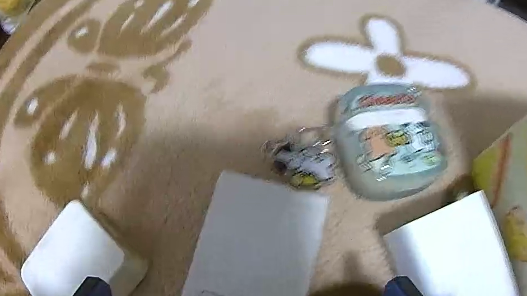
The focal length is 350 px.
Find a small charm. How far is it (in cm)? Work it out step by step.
Pixel: (303, 158)
Edge pixels: (275, 172), (330, 150)
Size in pixels = sqrt((330 - 275)**2 + (172 - 150)**2) = 59 px
Physical size ~ 3.0 cm
Depth = focal length * physical size / size in pixels = 350 * 3.0 / 59 = 17.8 cm
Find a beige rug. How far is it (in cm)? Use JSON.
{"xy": [151, 74], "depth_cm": 20.3}
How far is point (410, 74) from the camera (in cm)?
19.3
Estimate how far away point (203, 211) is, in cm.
16.3
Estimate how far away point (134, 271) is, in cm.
14.1
